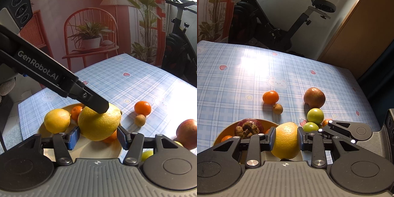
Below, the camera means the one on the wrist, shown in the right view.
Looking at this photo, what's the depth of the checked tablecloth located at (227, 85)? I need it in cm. Approximately 27.5 cm.
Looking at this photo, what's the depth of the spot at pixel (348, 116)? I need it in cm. Approximately 41.0 cm.
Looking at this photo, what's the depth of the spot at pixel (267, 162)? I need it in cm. Approximately 5.8 cm.
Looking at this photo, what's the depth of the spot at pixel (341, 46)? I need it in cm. Approximately 59.6 cm.
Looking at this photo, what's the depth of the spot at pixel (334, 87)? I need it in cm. Approximately 47.4 cm.
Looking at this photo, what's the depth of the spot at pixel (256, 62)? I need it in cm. Approximately 37.4 cm.
